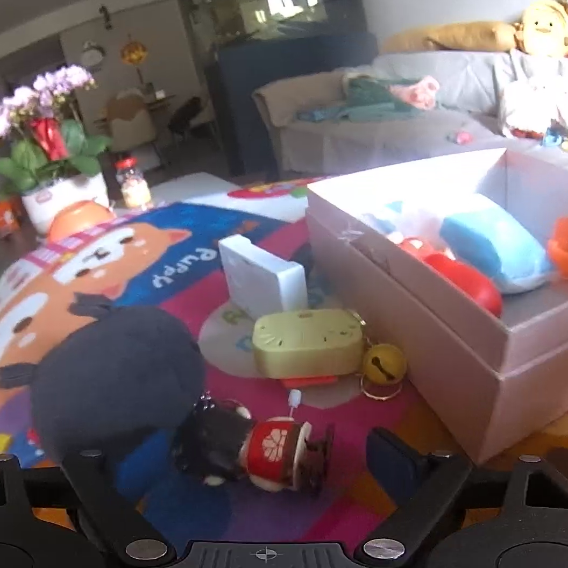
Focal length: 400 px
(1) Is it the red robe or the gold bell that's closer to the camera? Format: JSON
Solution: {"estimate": "red robe"}
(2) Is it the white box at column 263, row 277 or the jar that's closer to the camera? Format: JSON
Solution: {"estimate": "white box"}
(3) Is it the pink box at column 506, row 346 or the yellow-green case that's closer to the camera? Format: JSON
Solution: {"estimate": "pink box"}
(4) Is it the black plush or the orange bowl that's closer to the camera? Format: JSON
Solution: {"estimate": "black plush"}
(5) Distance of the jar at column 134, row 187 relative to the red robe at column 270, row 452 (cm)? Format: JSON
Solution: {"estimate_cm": 112.2}
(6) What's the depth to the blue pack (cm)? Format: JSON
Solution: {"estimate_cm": 20.3}
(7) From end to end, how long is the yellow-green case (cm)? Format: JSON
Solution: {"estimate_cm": 5.5}
